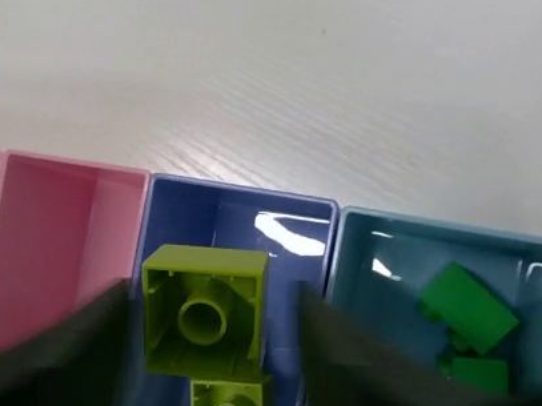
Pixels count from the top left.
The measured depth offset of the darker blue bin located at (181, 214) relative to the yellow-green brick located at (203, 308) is 0.079 meters.
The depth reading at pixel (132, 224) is 0.277 meters.
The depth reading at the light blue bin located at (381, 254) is 0.242 meters.
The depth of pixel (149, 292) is 0.134 meters.
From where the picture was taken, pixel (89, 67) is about 0.299 meters away.
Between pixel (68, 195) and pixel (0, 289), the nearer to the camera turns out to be pixel (0, 289).
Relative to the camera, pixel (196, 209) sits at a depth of 0.239 meters.
